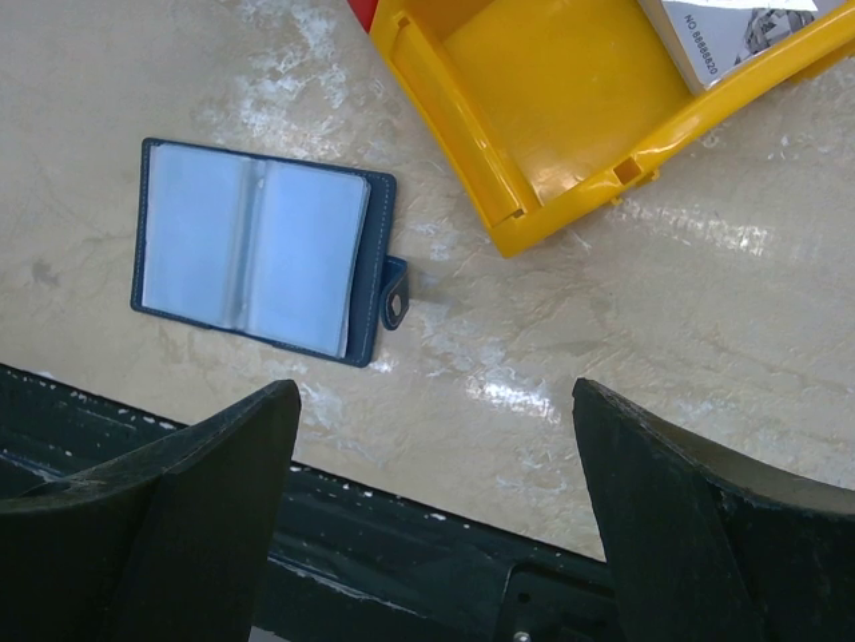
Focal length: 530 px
Question: Across the image, toward the yellow bin located at (x=556, y=103), which way does the card holder located at (x=366, y=306) need to go? Left or right?
Answer: right

Question: With the yellow bin located at (x=556, y=103) as the fixed target, is the card holder located at (x=366, y=306) moved down or up in the image?
Answer: up

